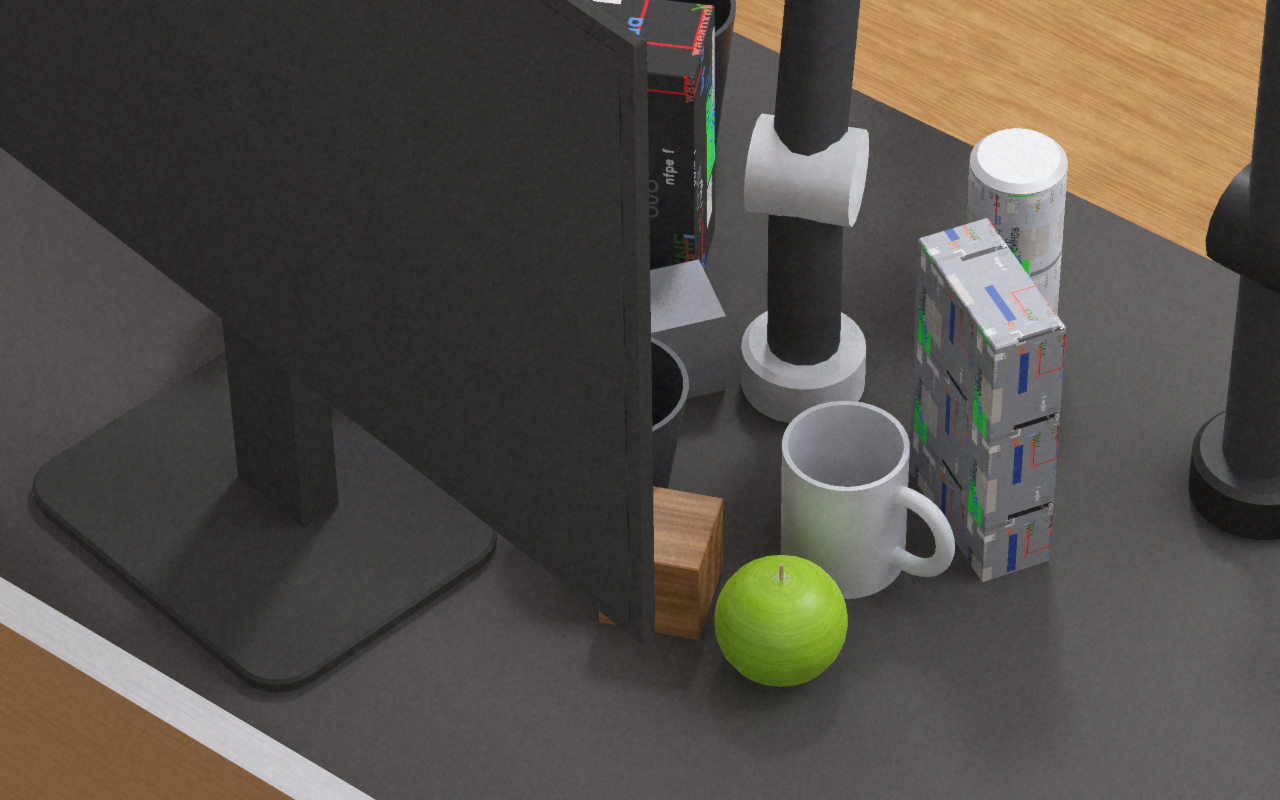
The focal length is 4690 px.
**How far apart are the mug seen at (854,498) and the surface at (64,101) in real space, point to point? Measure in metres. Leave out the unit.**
0.46

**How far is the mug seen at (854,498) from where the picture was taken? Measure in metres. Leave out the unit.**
2.44

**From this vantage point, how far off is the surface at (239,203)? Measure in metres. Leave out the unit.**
2.36

